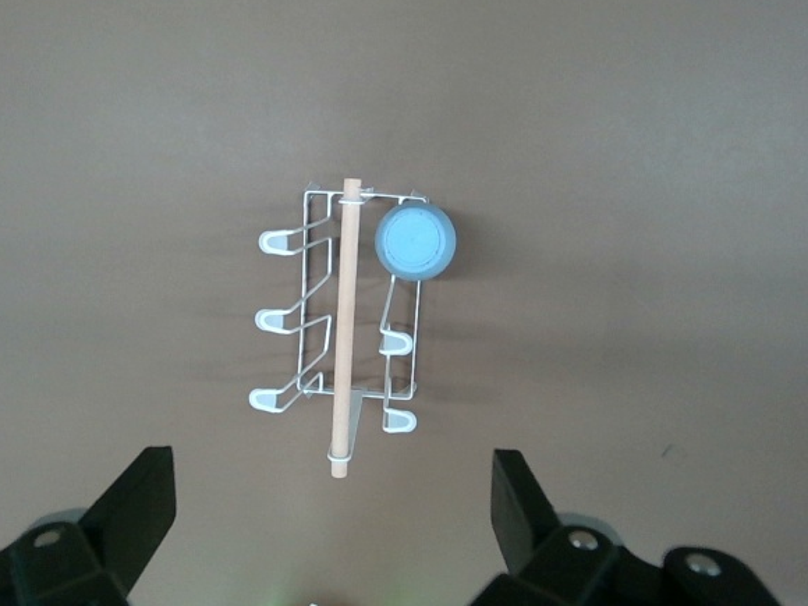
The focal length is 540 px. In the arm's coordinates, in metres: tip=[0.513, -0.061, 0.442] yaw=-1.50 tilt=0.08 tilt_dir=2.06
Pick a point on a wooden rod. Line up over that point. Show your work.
Wooden rod: pixel (351, 184)
Spot straight below the gripper: (387, 284)
Offset right in the picture ~ -0.019 m
Offset up in the picture ~ 0.103 m
Picture right, in the arm's axes = (cos(yaw), sin(yaw)) = (cos(-1.50), sin(-1.50)) = (0.071, -0.997)
Picture up, in the arm's axes = (-sin(yaw), cos(yaw)) = (0.997, 0.071)
Move = offset right * picture right + offset up * picture up = -0.019 * (0.071, -0.997) + 0.103 * (0.997, 0.071) = (0.101, 0.026) m
New position = tip + move = (0.513, -0.061) + (0.101, 0.026) = (0.614, -0.035) m
Distance to move = sqrt(0.101**2 + 0.026**2) = 0.104 m
Lined up already (within 0.02 m)? 0.104 >= 0.02, so no
